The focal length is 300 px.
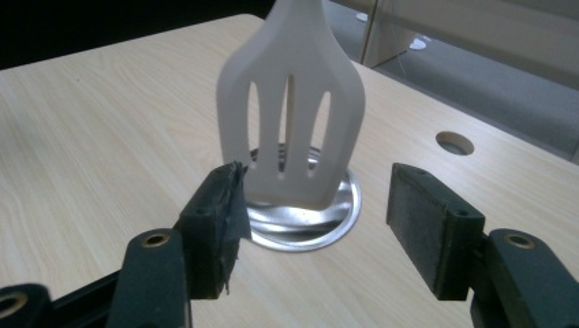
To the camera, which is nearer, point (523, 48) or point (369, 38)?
point (523, 48)

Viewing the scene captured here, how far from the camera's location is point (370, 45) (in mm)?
2113

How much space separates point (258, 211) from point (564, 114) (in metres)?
2.625

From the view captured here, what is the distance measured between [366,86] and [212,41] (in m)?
0.314

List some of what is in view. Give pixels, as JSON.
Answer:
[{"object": "spatula blade", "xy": [291, 115]}]

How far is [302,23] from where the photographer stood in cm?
13.3

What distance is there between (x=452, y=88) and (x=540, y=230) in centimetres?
220.7

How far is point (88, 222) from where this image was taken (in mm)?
278

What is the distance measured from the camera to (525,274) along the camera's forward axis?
55mm

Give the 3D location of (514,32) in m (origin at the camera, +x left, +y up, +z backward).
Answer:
(-1.136, 0.664, -1.487)

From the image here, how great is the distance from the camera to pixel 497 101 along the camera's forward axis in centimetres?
209.5

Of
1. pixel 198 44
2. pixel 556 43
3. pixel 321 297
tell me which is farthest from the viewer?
pixel 556 43

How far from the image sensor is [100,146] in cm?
35.0

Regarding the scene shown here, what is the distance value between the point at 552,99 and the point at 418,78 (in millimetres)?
962

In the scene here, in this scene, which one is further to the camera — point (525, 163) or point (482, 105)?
point (482, 105)

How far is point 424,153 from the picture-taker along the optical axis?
1.250 ft

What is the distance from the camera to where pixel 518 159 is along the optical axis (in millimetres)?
386

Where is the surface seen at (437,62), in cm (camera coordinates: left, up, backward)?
(-125.3, 85.6, -248.8)
